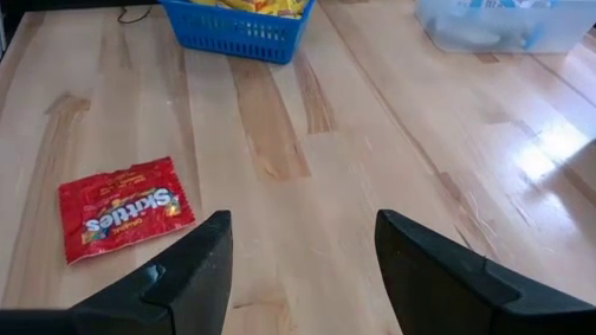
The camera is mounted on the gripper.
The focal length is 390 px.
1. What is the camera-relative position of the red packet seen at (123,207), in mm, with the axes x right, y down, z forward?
(-107, 29, 266)
